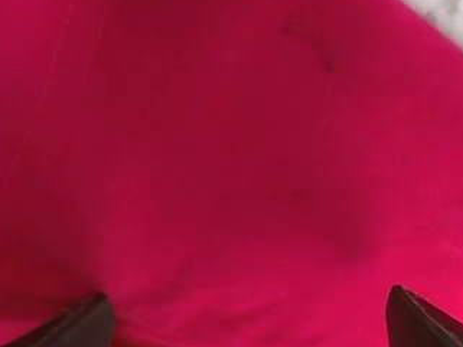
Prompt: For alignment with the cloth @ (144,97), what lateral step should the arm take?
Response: Left: 2.1 cm

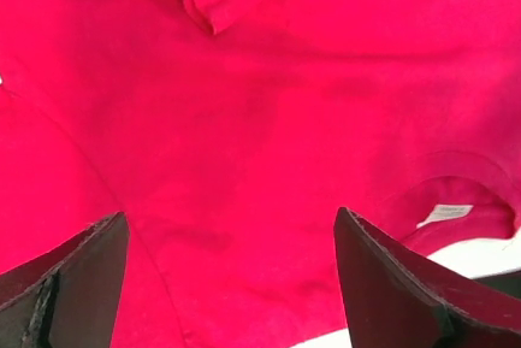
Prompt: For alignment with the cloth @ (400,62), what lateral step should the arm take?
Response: Right: 11.7 cm

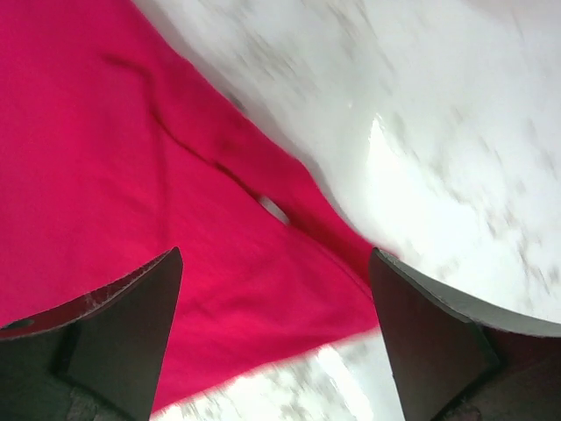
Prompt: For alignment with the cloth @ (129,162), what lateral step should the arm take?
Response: Left: 8.9 cm

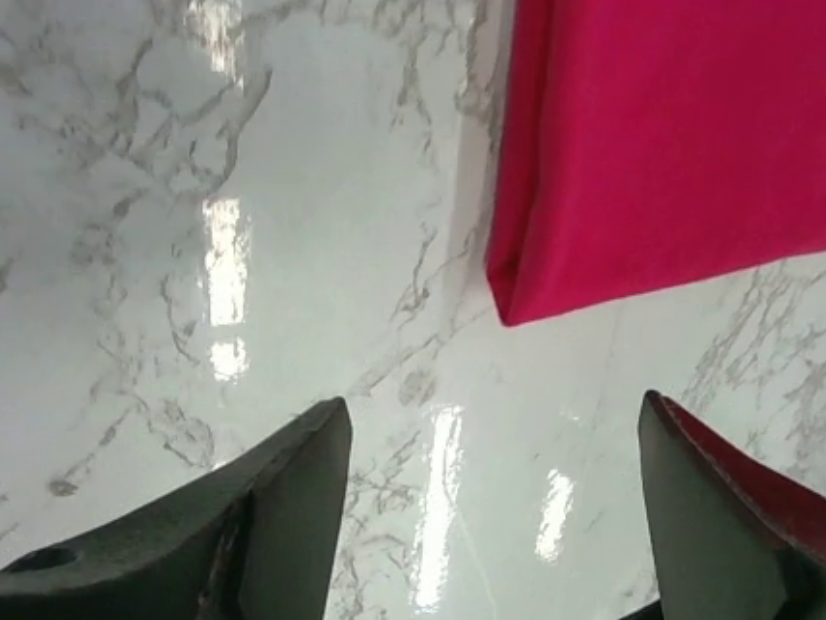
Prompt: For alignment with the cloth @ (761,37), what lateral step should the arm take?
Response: Right: 8.1 cm

